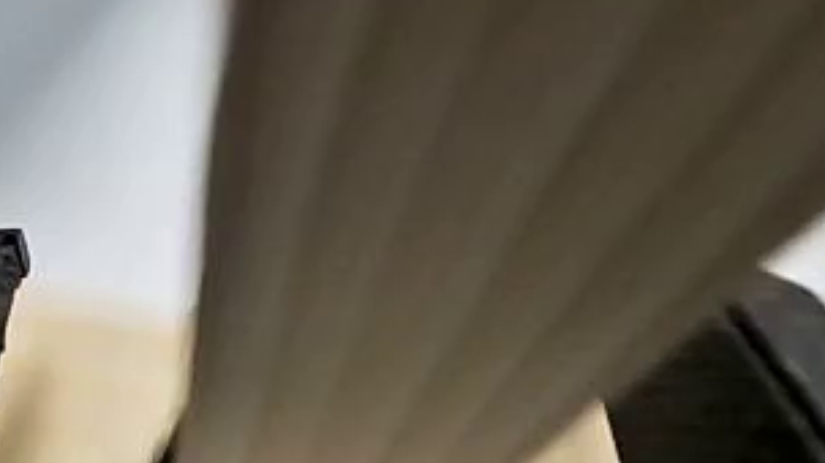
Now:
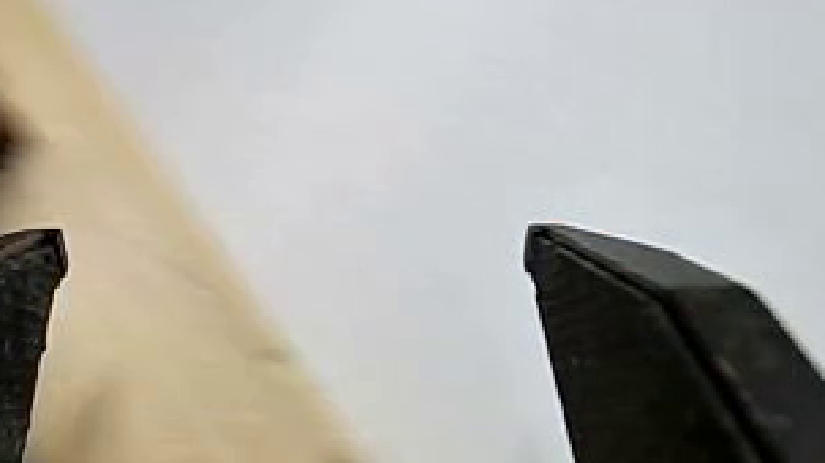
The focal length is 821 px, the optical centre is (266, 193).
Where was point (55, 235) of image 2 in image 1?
on the gripper
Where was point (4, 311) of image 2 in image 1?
on the gripper
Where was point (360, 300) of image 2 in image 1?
out of view
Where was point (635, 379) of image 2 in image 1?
on the gripper
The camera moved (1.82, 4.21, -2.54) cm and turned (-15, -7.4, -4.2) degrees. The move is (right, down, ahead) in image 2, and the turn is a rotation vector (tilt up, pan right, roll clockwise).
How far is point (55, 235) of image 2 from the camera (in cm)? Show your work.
Same point in image 1: it moves with the camera, so can't triangulate
Depth by eye ~ 9.6 cm
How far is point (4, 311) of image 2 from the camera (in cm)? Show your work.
Same point in image 1: it moves with the camera, so can't triangulate
Depth by eye ~ 8.4 cm
